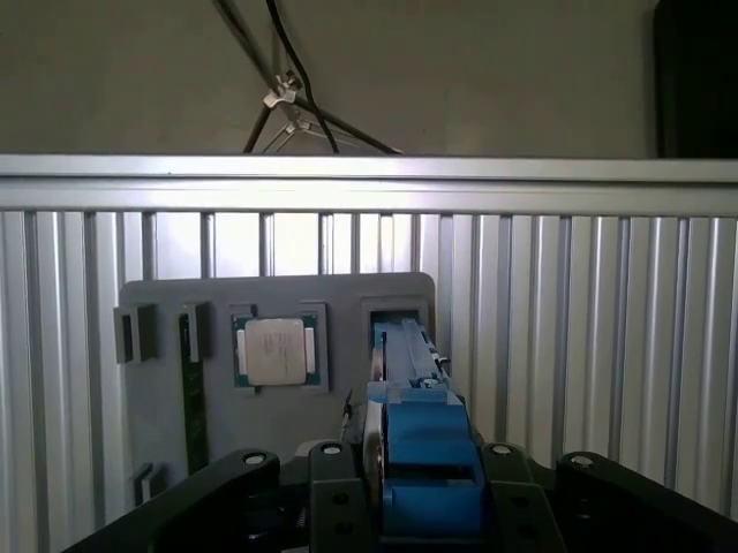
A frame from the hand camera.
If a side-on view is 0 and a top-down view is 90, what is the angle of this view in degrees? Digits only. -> 88
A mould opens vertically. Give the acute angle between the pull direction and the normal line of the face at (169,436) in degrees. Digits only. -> 3
